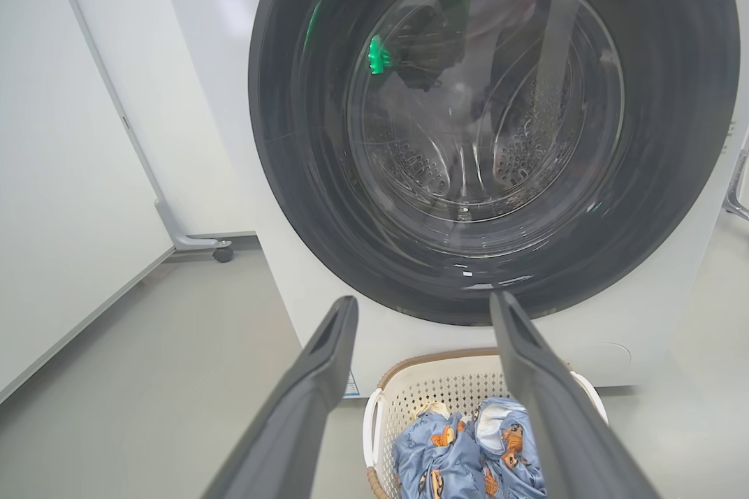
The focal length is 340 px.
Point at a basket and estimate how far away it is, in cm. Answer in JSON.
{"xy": [455, 377], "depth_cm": 54.6}
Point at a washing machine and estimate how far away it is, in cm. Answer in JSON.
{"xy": [483, 141], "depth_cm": 42.7}
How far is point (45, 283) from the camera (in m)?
0.710
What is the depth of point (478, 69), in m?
0.378
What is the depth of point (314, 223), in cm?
41.7
